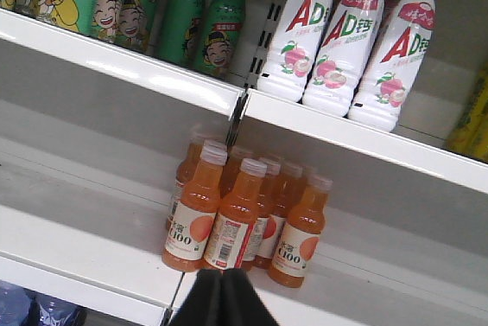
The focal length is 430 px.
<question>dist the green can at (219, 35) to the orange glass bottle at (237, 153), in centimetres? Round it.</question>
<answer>Approx. 20 cm</answer>
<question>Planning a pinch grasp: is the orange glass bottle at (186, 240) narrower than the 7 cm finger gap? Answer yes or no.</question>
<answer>Yes</answer>
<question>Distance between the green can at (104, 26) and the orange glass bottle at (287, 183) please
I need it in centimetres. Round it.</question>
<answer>Approx. 39 cm</answer>
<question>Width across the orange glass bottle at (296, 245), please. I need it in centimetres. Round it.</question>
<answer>Approx. 6 cm</answer>
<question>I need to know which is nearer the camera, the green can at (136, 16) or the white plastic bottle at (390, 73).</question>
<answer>The white plastic bottle</answer>
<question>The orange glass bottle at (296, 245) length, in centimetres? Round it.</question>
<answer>Approx. 19 cm</answer>
